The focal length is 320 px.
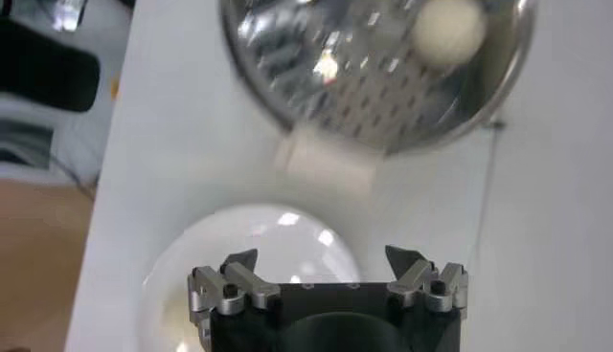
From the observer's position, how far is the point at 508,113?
1.753 ft

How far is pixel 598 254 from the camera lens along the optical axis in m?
0.521

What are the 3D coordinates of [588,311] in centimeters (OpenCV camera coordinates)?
(46.3, 21.4, 51.8)

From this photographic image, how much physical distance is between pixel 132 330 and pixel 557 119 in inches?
28.77

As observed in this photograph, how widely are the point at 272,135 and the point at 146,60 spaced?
0.646ft

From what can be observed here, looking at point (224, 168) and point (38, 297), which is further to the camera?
point (38, 297)

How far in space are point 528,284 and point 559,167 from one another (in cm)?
20.3

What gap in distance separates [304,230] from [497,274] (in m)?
0.336

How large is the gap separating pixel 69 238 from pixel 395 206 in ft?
3.715

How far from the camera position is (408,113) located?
0.349 metres

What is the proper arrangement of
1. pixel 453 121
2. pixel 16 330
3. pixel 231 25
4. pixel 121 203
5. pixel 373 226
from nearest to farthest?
1. pixel 231 25
2. pixel 453 121
3. pixel 121 203
4. pixel 373 226
5. pixel 16 330

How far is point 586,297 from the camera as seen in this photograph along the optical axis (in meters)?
0.518

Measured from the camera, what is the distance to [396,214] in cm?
50.2

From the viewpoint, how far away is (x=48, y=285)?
42.03 inches

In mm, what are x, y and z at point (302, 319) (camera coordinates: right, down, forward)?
(-3, 60, 138)

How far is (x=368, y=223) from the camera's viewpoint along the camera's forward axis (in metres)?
0.492

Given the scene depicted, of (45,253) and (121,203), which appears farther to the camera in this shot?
(45,253)

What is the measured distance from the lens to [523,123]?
0.526 meters

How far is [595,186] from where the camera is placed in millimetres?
528

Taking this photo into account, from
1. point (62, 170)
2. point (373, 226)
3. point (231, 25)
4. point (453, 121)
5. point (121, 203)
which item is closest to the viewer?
point (231, 25)

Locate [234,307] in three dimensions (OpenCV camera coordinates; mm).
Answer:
(-34, 57, 143)

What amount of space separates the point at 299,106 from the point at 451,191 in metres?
0.333

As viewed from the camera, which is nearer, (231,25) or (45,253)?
(231,25)
